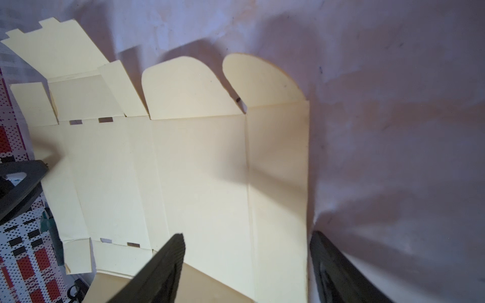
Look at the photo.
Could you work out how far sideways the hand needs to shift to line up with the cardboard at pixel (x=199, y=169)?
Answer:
3.4cm left
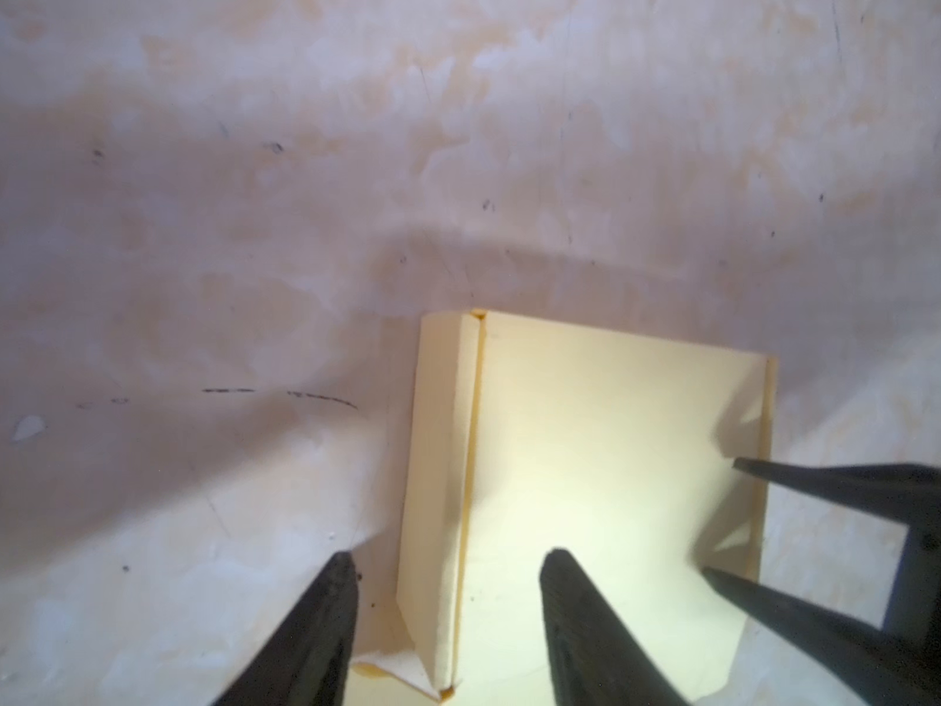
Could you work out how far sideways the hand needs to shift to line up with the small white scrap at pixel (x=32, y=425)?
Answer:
11.1cm left
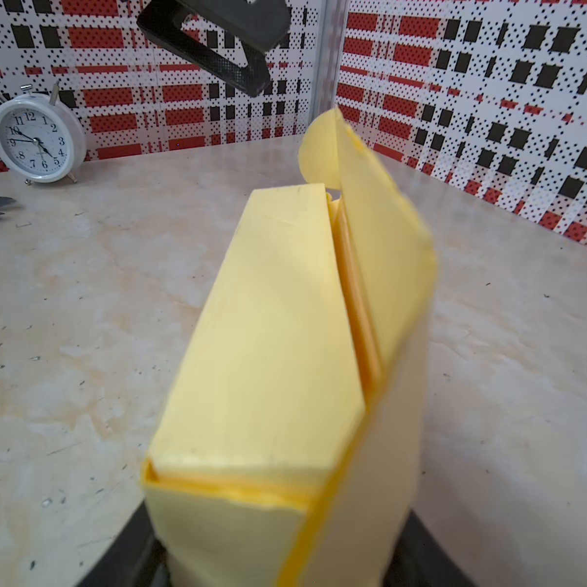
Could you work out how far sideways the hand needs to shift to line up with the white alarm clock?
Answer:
25.3cm left
